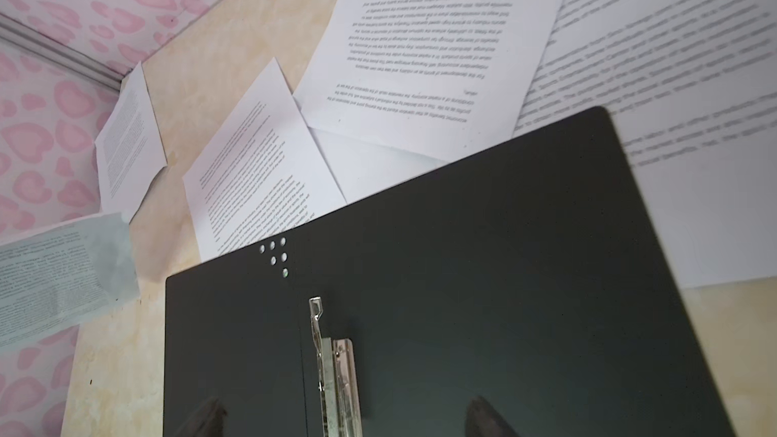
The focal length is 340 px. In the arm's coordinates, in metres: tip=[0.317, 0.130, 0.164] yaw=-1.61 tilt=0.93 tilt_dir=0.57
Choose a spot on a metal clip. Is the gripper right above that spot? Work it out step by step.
Metal clip: at (335, 353)
Where the gripper would land: (489, 360)
Gap right in the picture ≈ -0.116 m
Gap up in the picture ≈ -0.002 m
Picture right, in the arm's axes = (cos(yaw), sin(yaw)) = (cos(-1.61), sin(-1.61)) = (-0.039, -0.999)
Picture up, in the arm's axes = (-sin(yaw), cos(yaw)) = (0.999, -0.039)
Move = gap right × picture right + gap up × picture up = -0.116 × (-0.039, -0.999) + (-0.002) × (0.999, -0.039) = (0.003, 0.116) m
Target = tip + move = (0.317, 0.130) + (0.003, 0.116) = (0.320, 0.246) m
Length of the move = √(0.003² + 0.116²) = 0.116 m
Lined up (within 0.02 m)? 0.116 ≥ 0.02, so no
